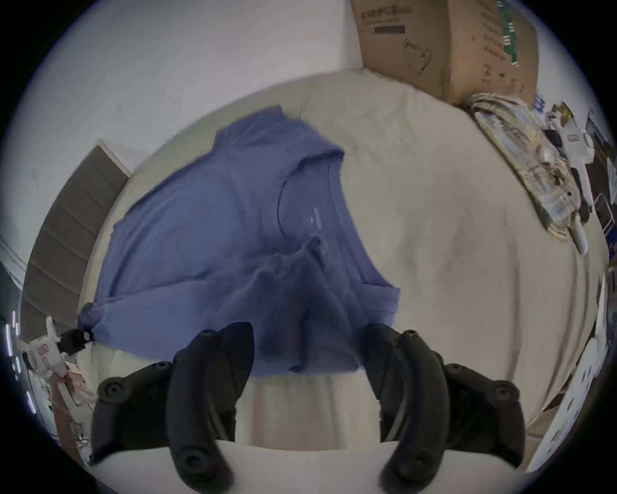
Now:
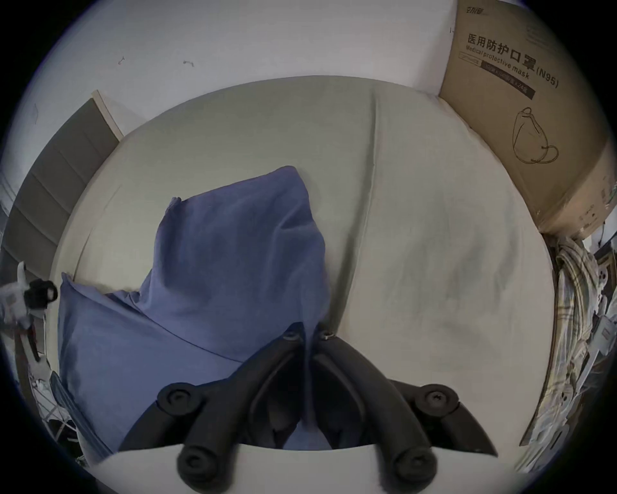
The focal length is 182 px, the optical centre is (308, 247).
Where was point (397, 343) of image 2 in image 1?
[324, 136]
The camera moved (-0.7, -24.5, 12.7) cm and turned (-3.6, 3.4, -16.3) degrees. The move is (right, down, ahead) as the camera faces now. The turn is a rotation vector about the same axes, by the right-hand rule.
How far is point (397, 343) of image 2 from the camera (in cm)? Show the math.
In image 1: (324, 136)
Lens distortion: too large to triangulate
Depth by eye: about 11.2 cm
